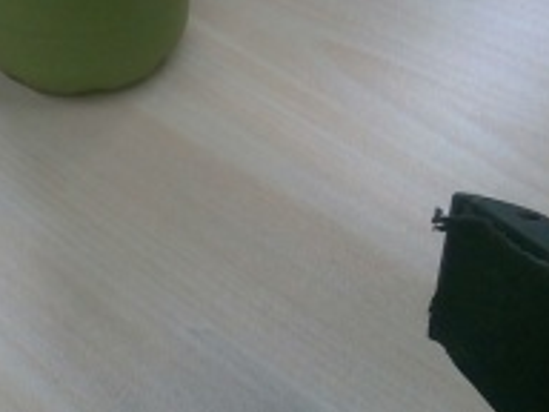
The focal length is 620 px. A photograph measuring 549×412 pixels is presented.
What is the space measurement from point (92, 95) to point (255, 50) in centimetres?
5.8

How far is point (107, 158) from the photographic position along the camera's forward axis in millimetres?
171

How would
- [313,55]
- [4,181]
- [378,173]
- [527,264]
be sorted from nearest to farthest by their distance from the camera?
1. [527,264]
2. [4,181]
3. [378,173]
4. [313,55]

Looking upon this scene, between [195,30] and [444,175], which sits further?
[195,30]

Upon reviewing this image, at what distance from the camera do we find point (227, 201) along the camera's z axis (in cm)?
16.8

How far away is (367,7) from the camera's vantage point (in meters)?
0.235

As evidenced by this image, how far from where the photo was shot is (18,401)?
126 mm

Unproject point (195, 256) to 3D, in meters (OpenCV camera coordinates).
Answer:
(-0.020, 0.012, 0.156)

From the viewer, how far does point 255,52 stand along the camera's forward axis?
209 mm

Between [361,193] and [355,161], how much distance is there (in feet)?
0.038

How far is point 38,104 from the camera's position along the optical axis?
0.588ft

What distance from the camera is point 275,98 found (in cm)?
19.7

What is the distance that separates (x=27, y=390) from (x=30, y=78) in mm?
94

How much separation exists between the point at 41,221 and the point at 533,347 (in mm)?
115

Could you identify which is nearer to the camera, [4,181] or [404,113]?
[4,181]

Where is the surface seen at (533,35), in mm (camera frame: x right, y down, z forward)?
(88, -60, 237)

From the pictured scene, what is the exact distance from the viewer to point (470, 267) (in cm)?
9.5

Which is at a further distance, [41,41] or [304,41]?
[304,41]

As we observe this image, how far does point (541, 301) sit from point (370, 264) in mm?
81

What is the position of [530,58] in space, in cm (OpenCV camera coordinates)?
(8.3, -5.0, 22.8)

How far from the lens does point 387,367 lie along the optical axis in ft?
0.485

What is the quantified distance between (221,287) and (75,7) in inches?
3.28

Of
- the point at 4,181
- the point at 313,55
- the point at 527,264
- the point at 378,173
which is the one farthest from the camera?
the point at 313,55
